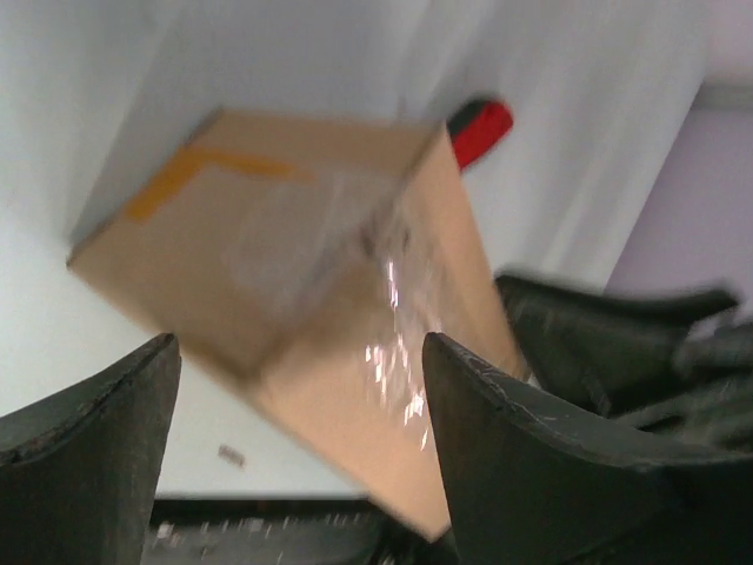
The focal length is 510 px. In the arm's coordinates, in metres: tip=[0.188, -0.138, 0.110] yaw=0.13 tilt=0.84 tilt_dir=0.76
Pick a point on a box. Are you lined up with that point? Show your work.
Box: at (226, 261)
Where the gripper would land, going straight down: (300, 343)
Error right in the image: about -0.005 m
Error up in the image: about 0.019 m
Image right, in the arm's axes = (cos(yaw), sin(yaw)) = (cos(0.13), sin(0.13)) = (0.992, 0.130)
Image up, in the arm's axes = (-sin(yaw), cos(yaw)) = (-0.130, 0.992)
Move = error right * image right + error up * image up = -0.005 * (0.992, 0.130) + 0.019 * (-0.130, 0.992) = (-0.007, 0.018) m
Goal = tip + move = (0.188, -0.138) + (-0.007, 0.018) = (0.181, -0.120) m
Length of the move = sqrt((-0.007)^2 + 0.018^2) = 0.019 m
Lined up (within 0.02 m)? 0.019 < 0.02, so yes
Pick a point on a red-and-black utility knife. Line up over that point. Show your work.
Red-and-black utility knife: at (479, 124)
Where the gripper would land, going straight down: (300, 343)
Error right in the image: about 0.233 m
Error up in the image: about 0.035 m
Image right, in the arm's axes = (cos(yaw), sin(yaw)) = (cos(0.13), sin(0.13)) = (0.992, 0.130)
Image up, in the arm's axes = (-sin(yaw), cos(yaw)) = (-0.130, 0.992)
Move = error right * image right + error up * image up = 0.233 * (0.992, 0.130) + 0.035 * (-0.130, 0.992) = (0.227, 0.065) m
Goal = tip + move = (0.188, -0.138) + (0.227, 0.065) = (0.415, -0.073) m
Length of the move = sqrt(0.227^2 + 0.065^2) = 0.236 m
Lined up already (within 0.02 m)? 0.236 >= 0.02, so no
